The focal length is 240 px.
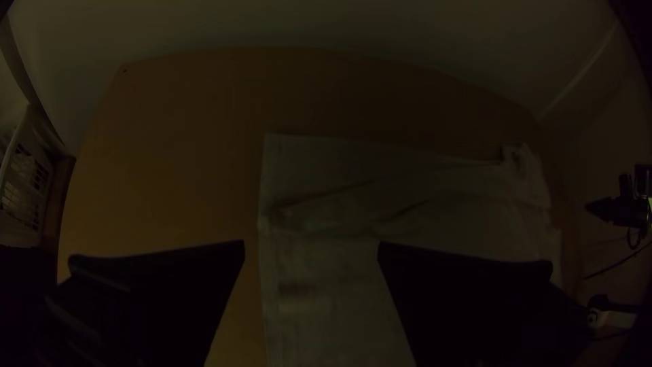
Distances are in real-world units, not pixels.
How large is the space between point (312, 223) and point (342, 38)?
1.181 feet

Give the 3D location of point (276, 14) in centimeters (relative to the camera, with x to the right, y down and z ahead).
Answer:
(-6.0, -29.7, 32.3)

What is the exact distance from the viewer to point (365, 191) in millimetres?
269

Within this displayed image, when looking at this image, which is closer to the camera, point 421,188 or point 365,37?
point 421,188

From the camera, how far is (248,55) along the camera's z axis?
36.1cm

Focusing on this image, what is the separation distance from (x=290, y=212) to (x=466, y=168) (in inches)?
11.21

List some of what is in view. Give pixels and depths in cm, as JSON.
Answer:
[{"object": "shirt", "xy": [327, 298], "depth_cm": 21.2}]

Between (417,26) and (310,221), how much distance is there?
1.443ft

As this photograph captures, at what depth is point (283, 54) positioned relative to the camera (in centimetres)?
37.7

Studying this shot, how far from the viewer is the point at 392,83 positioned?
394mm

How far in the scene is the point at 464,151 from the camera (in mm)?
352

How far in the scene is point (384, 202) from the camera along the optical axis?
26.6cm

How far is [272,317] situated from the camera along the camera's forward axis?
0.196 m

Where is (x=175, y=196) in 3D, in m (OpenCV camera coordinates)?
(-0.151, 0.012, 0.230)

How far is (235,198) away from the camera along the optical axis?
0.243 metres

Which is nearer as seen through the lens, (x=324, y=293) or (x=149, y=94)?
(x=324, y=293)

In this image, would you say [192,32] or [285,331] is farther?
[192,32]

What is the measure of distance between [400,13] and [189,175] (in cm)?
45.5
